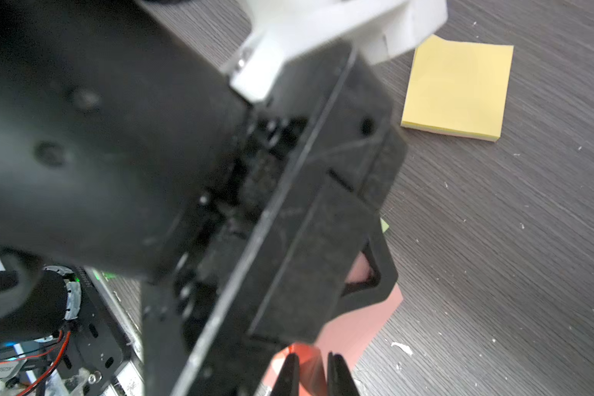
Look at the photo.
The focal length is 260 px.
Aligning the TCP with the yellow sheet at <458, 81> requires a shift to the right.
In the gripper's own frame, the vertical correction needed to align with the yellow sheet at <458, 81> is 3.5 in up.
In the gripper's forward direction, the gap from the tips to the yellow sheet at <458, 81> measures 6.8 in.
